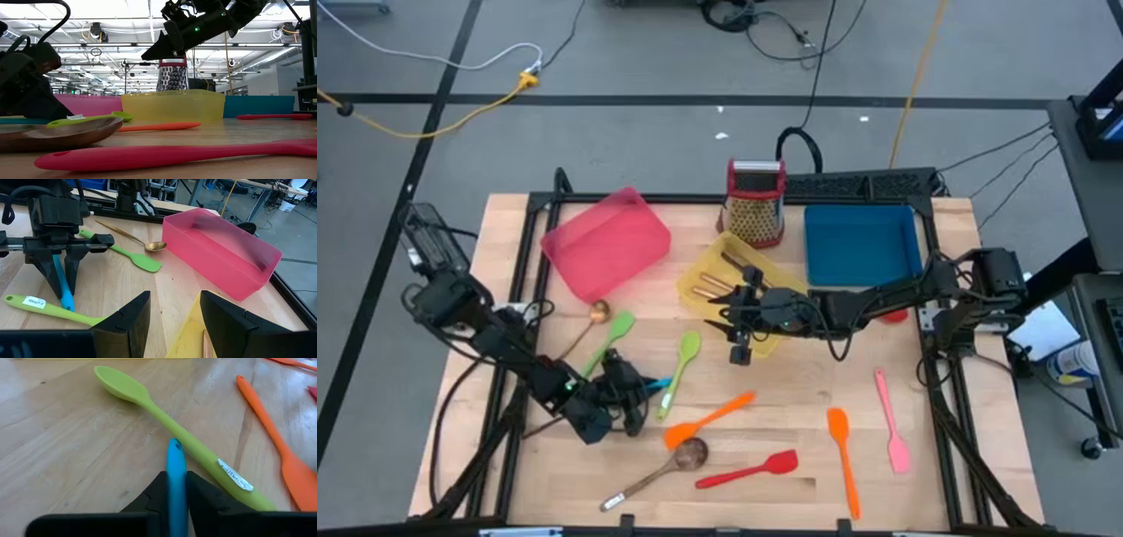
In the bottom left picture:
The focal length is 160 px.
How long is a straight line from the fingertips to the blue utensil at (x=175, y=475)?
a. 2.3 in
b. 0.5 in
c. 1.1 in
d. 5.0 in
b
